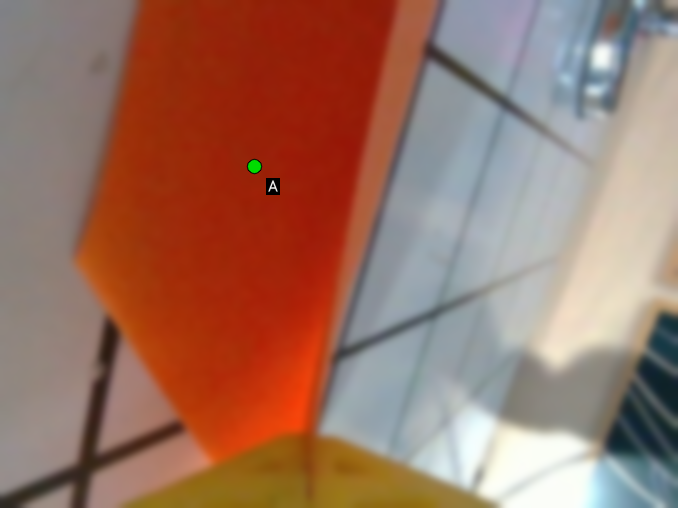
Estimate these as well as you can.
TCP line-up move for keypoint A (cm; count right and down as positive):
[-0.7, -4.6]
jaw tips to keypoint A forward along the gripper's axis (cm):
1.3
